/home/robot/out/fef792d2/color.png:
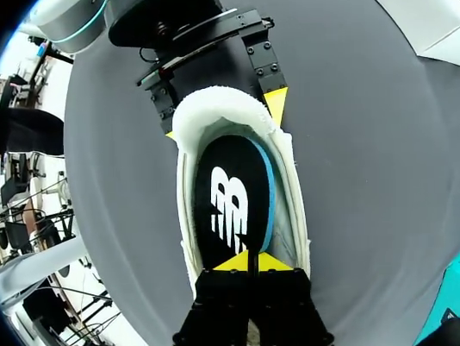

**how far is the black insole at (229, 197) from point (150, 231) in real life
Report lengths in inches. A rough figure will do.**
6

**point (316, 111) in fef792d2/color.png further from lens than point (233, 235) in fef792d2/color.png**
Yes

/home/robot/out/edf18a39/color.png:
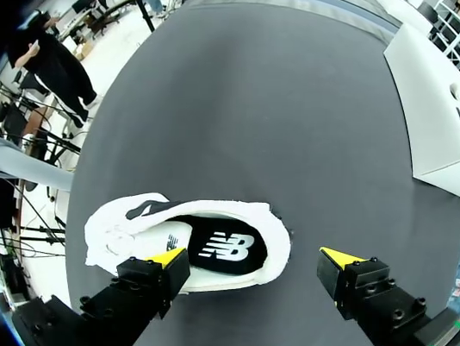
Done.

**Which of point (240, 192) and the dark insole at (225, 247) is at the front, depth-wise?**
dark insole at (225, 247)

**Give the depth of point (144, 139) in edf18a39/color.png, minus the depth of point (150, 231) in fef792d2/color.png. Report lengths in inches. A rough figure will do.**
3

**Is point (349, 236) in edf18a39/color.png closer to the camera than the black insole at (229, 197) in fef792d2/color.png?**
No

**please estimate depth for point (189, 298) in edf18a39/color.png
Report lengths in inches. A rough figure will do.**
8

